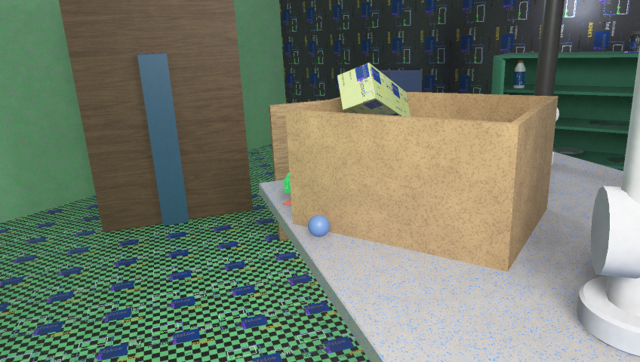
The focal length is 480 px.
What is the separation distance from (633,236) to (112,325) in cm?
187.4

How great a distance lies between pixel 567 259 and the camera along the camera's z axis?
2.435ft

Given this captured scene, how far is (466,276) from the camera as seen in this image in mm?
705

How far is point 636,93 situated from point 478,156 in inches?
8.69

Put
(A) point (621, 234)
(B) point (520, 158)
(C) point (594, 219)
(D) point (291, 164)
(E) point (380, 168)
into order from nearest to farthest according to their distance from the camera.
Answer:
(A) point (621, 234) < (C) point (594, 219) < (B) point (520, 158) < (E) point (380, 168) < (D) point (291, 164)

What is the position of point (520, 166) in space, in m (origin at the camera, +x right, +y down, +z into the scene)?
(0.287, -0.021, 0.690)

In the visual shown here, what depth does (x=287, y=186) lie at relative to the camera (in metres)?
1.11

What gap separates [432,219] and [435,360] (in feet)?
0.89

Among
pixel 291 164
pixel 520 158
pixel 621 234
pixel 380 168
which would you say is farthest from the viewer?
pixel 291 164

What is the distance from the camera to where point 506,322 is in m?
0.59

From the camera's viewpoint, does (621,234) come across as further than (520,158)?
No

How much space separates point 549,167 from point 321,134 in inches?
17.13

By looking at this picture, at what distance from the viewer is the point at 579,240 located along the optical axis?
0.80 m

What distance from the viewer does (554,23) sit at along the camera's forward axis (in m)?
1.13

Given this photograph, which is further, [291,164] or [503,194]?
[291,164]

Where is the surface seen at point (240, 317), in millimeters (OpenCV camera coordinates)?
(-316, 541, 1911)

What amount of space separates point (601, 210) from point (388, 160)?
1.034 feet

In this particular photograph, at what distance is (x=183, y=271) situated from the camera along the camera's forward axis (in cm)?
231.5

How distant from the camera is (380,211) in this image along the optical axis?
81.1 cm

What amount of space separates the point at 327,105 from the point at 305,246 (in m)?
0.29

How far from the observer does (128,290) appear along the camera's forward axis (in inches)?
84.86

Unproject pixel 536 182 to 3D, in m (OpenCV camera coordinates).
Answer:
(0.369, 0.003, 0.818)
